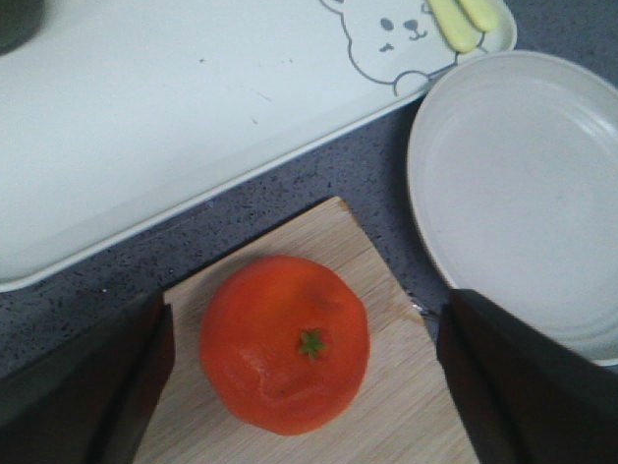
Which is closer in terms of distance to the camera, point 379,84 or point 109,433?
point 109,433

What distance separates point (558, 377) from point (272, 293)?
0.413 feet

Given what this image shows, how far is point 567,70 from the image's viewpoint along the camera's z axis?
319mm

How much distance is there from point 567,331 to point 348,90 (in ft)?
0.631

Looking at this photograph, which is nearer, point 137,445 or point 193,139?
point 137,445

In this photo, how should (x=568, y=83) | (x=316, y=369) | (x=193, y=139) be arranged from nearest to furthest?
(x=316, y=369) < (x=193, y=139) < (x=568, y=83)

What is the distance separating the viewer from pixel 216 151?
268mm

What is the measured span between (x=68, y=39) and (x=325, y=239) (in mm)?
181

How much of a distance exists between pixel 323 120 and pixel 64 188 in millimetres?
147

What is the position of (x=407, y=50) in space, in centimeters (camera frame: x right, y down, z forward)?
(6.6, -12.2, 32.1)

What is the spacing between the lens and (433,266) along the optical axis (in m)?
0.285

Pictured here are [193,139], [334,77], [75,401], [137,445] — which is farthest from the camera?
[334,77]

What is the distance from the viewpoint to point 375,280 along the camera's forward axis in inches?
10.11

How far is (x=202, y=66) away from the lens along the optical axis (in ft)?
0.923

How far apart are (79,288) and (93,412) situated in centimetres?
16.9

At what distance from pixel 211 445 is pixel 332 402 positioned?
0.221 feet

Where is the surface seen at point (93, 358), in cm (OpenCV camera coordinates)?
(-3.5, 2.1, 8.1)

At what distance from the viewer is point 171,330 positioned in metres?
0.116

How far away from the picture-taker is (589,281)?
302mm

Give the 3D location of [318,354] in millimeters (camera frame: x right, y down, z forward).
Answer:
(4, 46, 186)

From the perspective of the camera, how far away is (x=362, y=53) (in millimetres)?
311

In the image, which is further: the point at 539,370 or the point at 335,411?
the point at 335,411

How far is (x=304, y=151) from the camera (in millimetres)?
271
